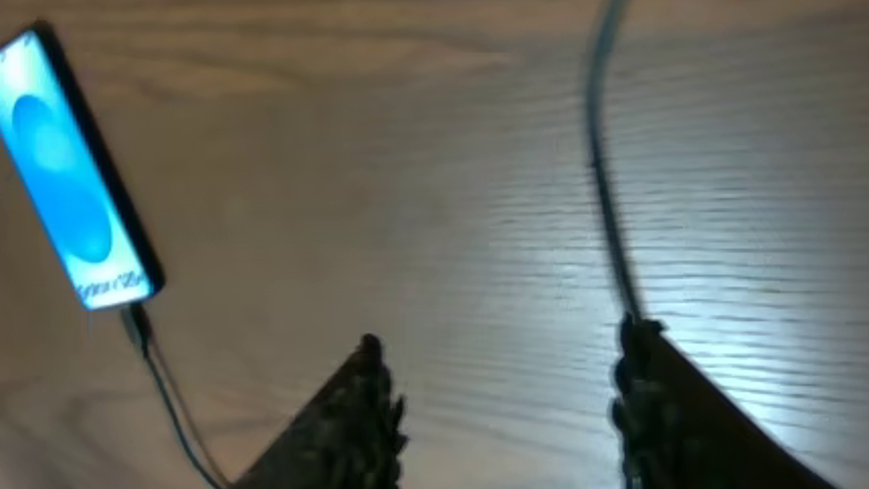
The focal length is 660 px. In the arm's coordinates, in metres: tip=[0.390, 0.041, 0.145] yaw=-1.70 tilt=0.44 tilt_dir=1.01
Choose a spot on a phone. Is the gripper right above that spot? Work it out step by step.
Phone: pixel (25, 77)
Where the gripper would land: (659, 154)
Gap right in the image ≈ -0.337 m
Gap up in the image ≈ 0.010 m
Image right, in the arm's axes = (cos(yaw), sin(yaw)) = (cos(-1.70), sin(-1.70)) = (-0.129, -0.992)
Image up, in the arm's axes = (-sin(yaw), cos(yaw)) = (0.992, -0.129)
Move = gap right · image right + gap up · image up = -0.337 · (-0.129, -0.992) + 0.010 · (0.992, -0.129) = (0.053, 0.333) m
New position = tip + move = (0.390, 0.041) + (0.053, 0.333) = (0.443, 0.374) m
Distance to move = √(0.053² + 0.333²) = 0.337 m
Lined up (within 0.02 m)? 0.337 ≥ 0.02, so no
